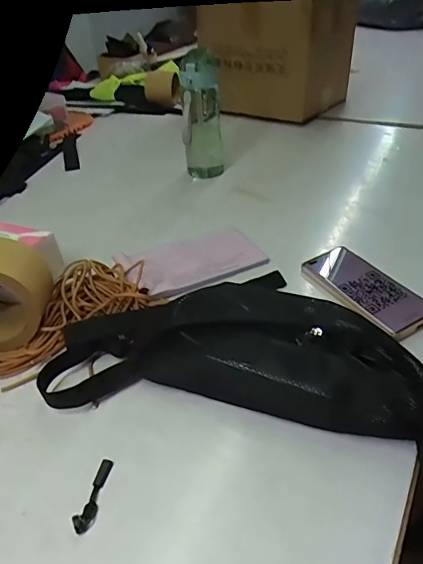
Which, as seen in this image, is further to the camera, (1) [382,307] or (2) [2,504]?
(1) [382,307]

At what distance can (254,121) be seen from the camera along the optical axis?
108.9 cm

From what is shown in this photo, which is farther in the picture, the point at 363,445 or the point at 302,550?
the point at 363,445

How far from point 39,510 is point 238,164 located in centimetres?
98.2

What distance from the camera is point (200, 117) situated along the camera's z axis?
77.5 cm

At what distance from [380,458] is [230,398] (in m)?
0.141

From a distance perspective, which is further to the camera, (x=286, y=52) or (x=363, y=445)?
(x=286, y=52)

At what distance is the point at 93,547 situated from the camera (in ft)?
1.121

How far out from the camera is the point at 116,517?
360 millimetres

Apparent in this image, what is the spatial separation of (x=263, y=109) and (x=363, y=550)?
984mm

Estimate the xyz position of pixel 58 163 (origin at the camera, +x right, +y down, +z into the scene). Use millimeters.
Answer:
(-320, -248, 933)

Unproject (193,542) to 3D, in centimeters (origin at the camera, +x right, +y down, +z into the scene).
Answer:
(-1.4, 20.0, 34.3)

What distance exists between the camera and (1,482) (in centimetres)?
38.8

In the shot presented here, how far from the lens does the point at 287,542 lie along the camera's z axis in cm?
34.0

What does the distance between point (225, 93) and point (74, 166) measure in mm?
457

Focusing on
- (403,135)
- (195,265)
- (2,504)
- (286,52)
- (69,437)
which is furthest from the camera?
(403,135)

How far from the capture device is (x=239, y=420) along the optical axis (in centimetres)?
42.1

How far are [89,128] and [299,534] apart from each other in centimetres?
100.8

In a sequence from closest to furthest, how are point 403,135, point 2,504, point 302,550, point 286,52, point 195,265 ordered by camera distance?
point 302,550 < point 2,504 < point 195,265 < point 286,52 < point 403,135

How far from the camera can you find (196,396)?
44.2cm

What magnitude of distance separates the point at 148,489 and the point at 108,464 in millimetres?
43

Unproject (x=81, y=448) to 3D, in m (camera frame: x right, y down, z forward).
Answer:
(-0.119, 0.153, 0.410)

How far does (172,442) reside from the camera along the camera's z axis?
0.410 meters
